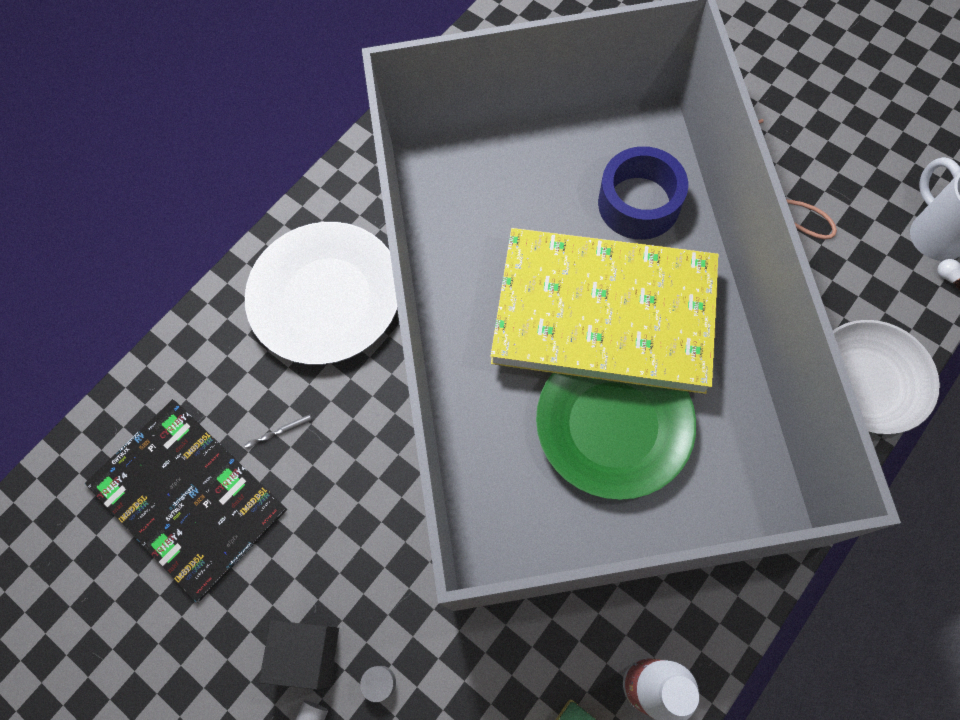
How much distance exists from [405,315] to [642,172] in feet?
1.33

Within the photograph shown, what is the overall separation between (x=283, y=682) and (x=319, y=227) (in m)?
0.52

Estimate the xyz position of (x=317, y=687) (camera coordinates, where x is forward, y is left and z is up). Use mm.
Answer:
(731, 156, -314)

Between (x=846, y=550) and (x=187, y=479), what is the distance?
4.765ft

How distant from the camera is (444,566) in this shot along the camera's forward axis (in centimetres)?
67.4

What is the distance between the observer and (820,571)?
168.7cm

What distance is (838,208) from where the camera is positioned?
3.114ft

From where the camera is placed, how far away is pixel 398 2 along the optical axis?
2.31m

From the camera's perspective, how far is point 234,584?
2.698ft

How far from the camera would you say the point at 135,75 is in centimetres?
225.2

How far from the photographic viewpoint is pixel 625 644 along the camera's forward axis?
0.79 m

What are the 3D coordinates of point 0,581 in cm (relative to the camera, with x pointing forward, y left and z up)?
(83.4, 52.4, -24.2)

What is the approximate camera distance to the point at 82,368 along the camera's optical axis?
1932mm

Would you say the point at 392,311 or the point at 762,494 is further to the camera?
the point at 392,311

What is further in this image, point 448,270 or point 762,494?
point 448,270

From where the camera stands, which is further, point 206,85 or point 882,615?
point 206,85

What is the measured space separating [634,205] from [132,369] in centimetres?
64.6

